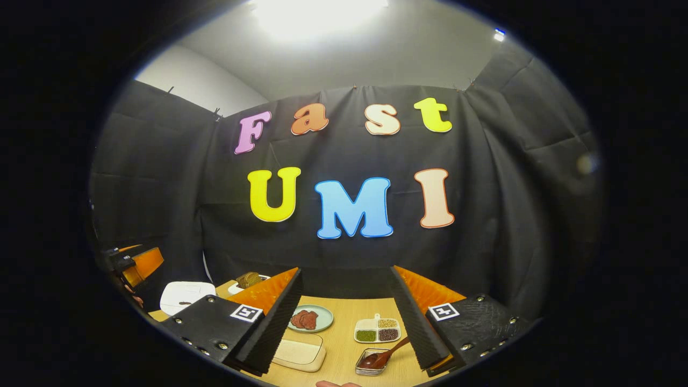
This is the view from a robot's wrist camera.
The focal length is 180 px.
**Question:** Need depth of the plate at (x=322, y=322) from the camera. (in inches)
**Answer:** It's roughly 19.0 inches from the lens.

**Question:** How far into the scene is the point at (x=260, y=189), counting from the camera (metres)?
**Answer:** It's 0.843 metres away.

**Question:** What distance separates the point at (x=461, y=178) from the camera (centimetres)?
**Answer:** I'd estimate 72.5 centimetres.

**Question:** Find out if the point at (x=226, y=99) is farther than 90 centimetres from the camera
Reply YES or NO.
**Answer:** YES.

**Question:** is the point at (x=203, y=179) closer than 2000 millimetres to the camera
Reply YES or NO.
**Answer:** YES.

